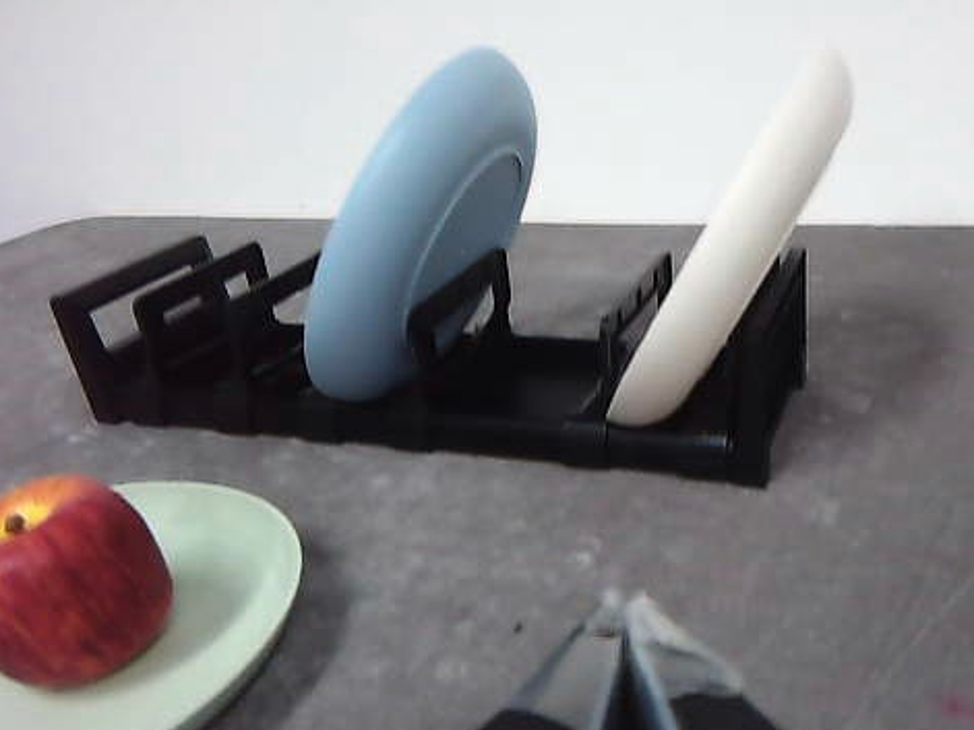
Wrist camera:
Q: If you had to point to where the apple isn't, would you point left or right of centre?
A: right
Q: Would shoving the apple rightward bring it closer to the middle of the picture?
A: yes
